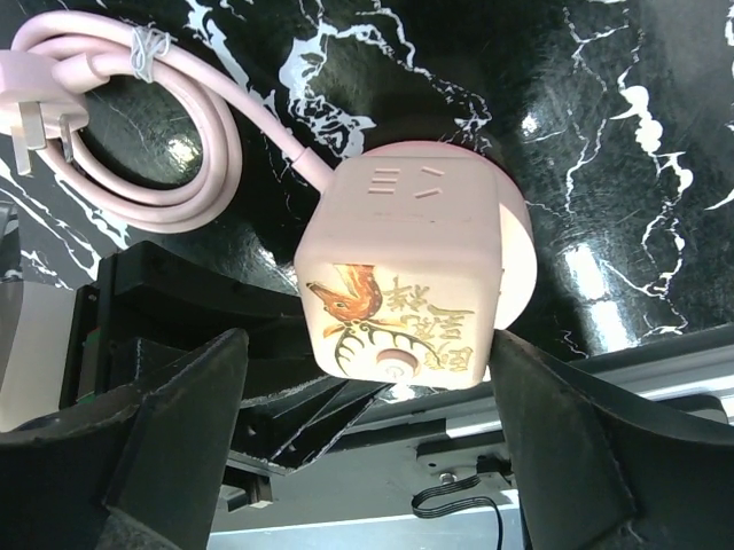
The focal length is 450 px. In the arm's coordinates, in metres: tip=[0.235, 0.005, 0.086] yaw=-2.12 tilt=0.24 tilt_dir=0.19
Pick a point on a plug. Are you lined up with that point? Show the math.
Plug: at (416, 264)
Going straight down, the gripper lands at: (395, 213)
Gap right in the picture: about 0.015 m
Gap up in the picture: about 0.039 m, after correcting for the viewing angle (in raw pixels, the point is below the landing spot)
Picture right, in the arm's axes = (cos(yaw), sin(yaw)) = (cos(-2.12), sin(-2.12)) = (-0.522, -0.853)
Picture up, in the arm's axes = (-sin(yaw), cos(yaw)) = (0.853, -0.522)
Move = gap right * picture right + gap up * picture up = 0.015 * (-0.522, -0.853) + 0.039 * (0.853, -0.522) = (0.025, -0.033) m
Goal = tip + move = (0.235, 0.005) + (0.025, -0.033) = (0.260, -0.028) m
Length of the move = sqrt(0.025^2 + (-0.033)^2) = 0.041 m
Lined up (within 0.02 m)? 0.041 >= 0.02, so no
